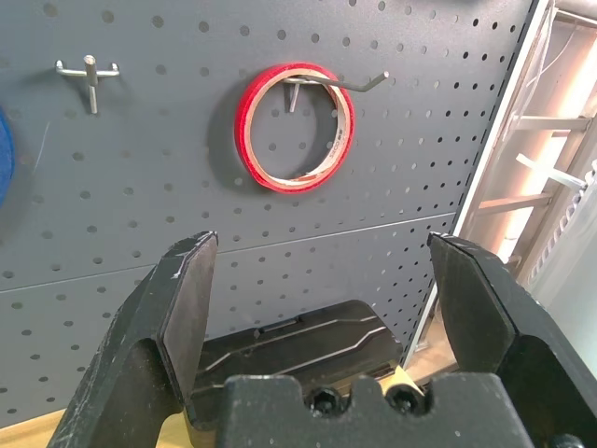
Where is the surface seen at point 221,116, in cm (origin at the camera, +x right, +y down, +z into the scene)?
(-4.8, -6.9, 24.2)

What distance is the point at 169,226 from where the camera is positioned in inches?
10.25

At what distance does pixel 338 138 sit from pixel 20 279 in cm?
23.5

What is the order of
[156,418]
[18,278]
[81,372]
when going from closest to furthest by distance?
1. [156,418]
2. [18,278]
3. [81,372]

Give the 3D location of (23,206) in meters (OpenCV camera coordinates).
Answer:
(-0.157, -0.009, 0.212)

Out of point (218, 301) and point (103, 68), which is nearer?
point (103, 68)

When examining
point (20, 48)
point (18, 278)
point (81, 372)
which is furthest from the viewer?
point (81, 372)

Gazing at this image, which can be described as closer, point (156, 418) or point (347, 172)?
point (156, 418)

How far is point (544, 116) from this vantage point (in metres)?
0.732

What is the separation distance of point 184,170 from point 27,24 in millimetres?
107

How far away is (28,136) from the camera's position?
0.198m

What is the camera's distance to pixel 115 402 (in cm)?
6.6

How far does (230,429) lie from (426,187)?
35.2 cm

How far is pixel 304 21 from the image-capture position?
0.238 m

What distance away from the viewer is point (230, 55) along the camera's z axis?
22.7cm

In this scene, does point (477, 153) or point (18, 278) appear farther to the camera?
point (477, 153)

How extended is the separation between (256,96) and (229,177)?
6.1cm

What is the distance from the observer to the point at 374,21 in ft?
0.854

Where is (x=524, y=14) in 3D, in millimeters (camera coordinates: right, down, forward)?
(201, -181, 322)

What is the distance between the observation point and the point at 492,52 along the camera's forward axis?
0.326m

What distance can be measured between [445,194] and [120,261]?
0.313 metres

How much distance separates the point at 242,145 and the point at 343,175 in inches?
4.07

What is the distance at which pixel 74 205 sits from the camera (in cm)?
22.5
